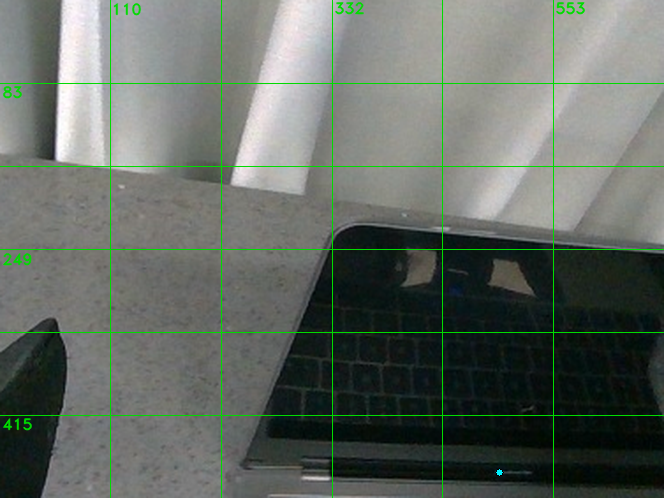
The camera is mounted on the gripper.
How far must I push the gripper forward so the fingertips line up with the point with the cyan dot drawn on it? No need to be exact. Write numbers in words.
eighteen centimetres

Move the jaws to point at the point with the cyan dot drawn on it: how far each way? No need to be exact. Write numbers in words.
eleven centimetres to the right; twenty-six centimetres down

